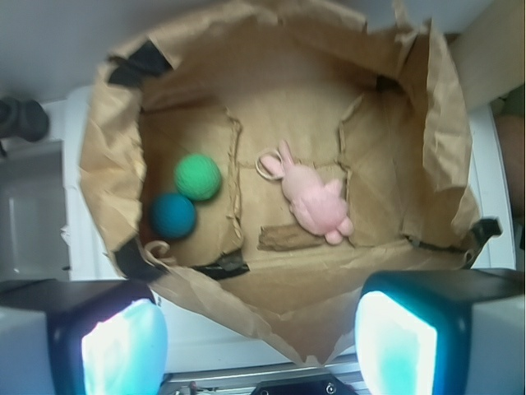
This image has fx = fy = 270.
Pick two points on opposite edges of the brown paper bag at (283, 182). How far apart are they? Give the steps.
True span ≈ 24.1 cm
Opposite edges: (81, 182), (467, 182)
Apparent span = 467 - 81 = 386 px
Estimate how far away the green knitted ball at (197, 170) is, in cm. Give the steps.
True span ≈ 3.9 cm
Opposite edges: (197, 154), (197, 200)
Apparent span = 200 - 154 = 46 px
Distance = focal length * true span / apparent span = 270 * 3.9 / 46 = 22.9 cm
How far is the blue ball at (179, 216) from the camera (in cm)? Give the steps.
True span ≈ 3.8 cm
Opposite edges: (150, 216), (196, 216)
Apparent span = 196 - 150 = 46 px
Distance = focal length * true span / apparent span = 270 * 3.8 / 46 = 22.3 cm
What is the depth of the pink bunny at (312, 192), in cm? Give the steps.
True span ≈ 9.7 cm
Opposite edges: (278, 150), (346, 235)
Apparent span = sqrt((346 - 278)^2 + (235 - 150)^2) = 109 px
Distance = focal length * true span / apparent span = 270 * 9.7 / 109 = 24.0 cm
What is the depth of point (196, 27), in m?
0.17
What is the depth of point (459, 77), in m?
0.26
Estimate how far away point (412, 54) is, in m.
0.17
